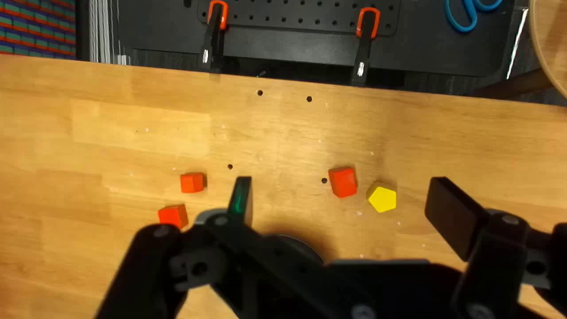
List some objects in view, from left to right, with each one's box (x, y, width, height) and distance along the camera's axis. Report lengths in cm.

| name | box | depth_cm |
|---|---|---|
| red block | [180, 173, 24, 20] | 52.7 |
| red block | [328, 167, 29, 31] | 48.6 |
| yellow pentagonal block | [368, 187, 28, 26] | 48.0 |

